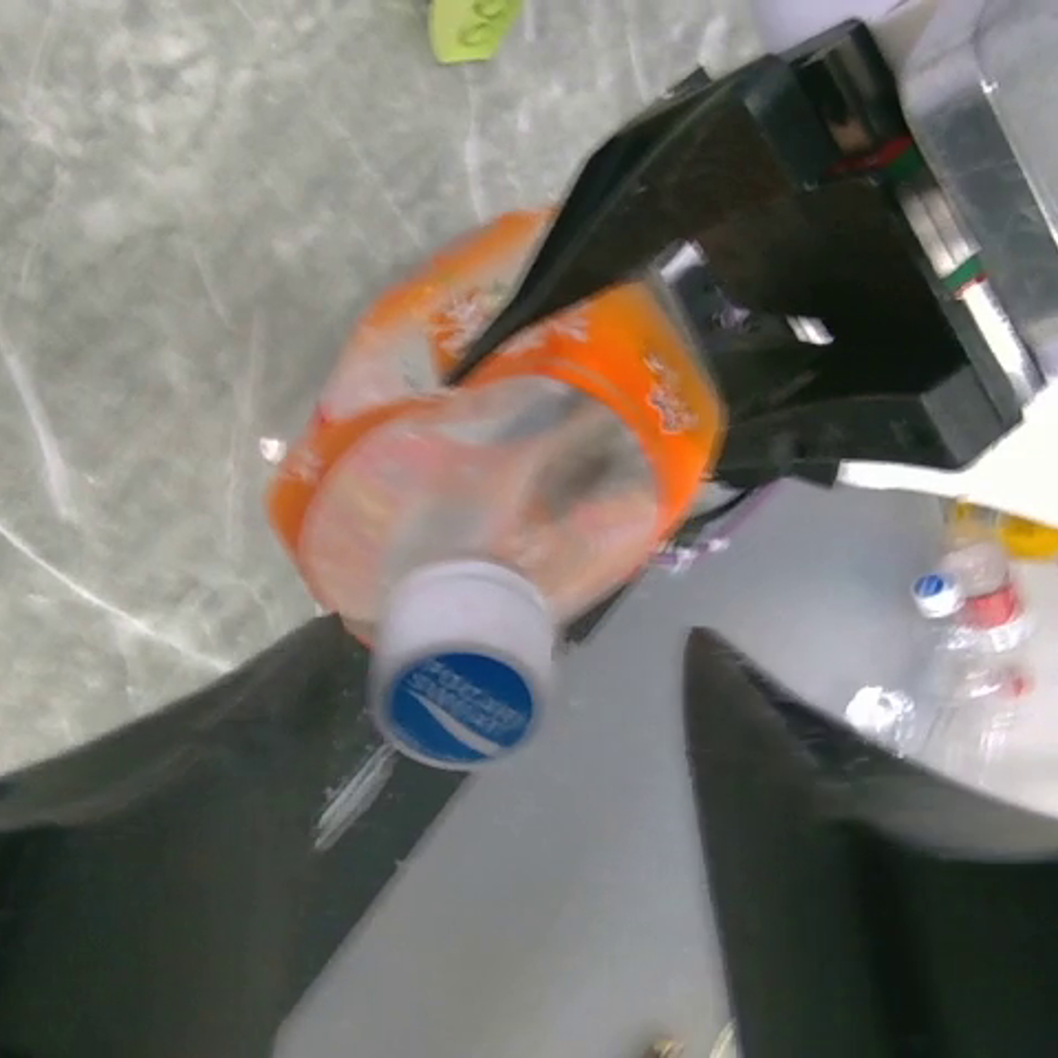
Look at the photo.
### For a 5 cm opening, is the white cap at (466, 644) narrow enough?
Yes

